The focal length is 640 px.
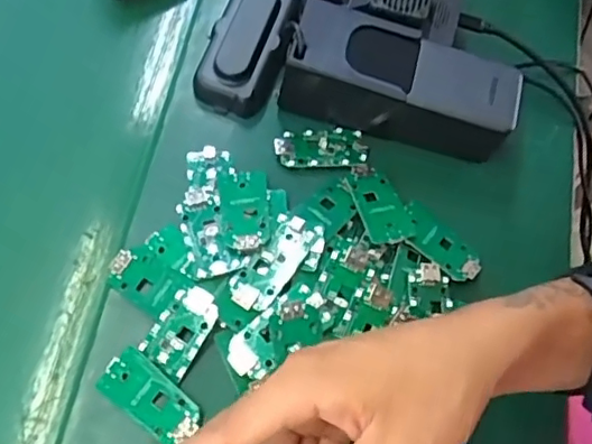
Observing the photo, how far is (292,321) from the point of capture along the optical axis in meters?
0.374

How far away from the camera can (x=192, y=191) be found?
0.421m

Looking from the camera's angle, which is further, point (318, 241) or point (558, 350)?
point (318, 241)

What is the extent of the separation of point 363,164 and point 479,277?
0.109 metres

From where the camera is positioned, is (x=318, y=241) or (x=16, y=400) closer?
(x=318, y=241)

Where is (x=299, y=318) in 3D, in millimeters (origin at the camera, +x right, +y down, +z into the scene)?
(2, 57, 375)

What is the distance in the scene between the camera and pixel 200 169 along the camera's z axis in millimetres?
430

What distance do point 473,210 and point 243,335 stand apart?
186 millimetres

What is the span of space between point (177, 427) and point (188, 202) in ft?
0.460

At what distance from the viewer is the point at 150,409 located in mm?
372

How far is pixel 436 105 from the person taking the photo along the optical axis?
0.416 meters

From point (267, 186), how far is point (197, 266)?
7.3cm

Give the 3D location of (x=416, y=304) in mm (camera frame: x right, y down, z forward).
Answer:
(75, 51, 393)

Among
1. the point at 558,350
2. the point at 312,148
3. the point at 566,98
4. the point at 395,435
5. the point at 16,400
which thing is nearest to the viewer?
the point at 395,435

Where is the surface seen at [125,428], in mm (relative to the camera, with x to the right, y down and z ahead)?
(-100, 121, 373)

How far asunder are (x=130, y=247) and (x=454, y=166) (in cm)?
23.2

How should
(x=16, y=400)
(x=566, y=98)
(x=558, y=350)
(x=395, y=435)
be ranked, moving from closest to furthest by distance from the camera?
1. (x=395, y=435)
2. (x=558, y=350)
3. (x=566, y=98)
4. (x=16, y=400)

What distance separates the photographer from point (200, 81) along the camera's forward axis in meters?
0.449

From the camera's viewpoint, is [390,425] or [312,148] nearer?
[390,425]

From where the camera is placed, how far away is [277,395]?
25.9cm

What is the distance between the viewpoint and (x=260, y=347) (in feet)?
1.234

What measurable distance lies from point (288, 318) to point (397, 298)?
0.070 meters

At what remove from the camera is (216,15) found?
467 mm
